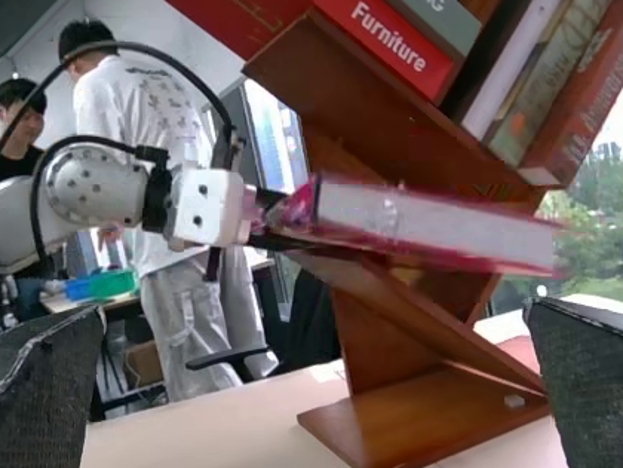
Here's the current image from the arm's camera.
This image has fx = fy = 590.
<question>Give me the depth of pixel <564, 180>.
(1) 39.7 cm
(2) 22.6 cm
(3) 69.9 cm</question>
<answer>(1) 39.7 cm</answer>
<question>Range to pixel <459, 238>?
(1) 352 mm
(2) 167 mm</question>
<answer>(1) 352 mm</answer>
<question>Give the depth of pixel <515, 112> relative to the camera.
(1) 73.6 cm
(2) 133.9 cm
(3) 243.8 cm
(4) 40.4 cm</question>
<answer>(4) 40.4 cm</answer>
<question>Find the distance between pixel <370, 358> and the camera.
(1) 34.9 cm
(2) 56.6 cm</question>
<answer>(2) 56.6 cm</answer>
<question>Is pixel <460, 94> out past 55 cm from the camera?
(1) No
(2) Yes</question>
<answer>(1) No</answer>
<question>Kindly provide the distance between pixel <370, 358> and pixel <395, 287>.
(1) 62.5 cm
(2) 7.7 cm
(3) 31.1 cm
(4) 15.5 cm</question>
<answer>(4) 15.5 cm</answer>
